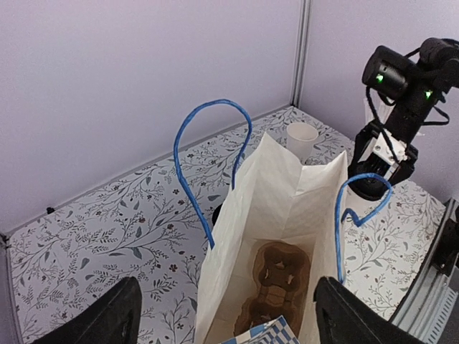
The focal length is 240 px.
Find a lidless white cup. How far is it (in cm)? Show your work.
Pixel: (305, 142)
Edge pixels: (287, 136), (312, 147)
Span in the image = sqrt((312 - 287)**2 + (147 - 136)**2) = 27 px
True span ~ 7.1 cm
Distance from the camera = focal length * true span / span in the image = 240 * 7.1 / 27 = 63.1 cm
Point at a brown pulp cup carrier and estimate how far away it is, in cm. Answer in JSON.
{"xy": [282, 265], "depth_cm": 43.6}
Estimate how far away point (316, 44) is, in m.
0.796
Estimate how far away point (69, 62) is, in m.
0.430
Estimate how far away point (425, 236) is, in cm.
48.3
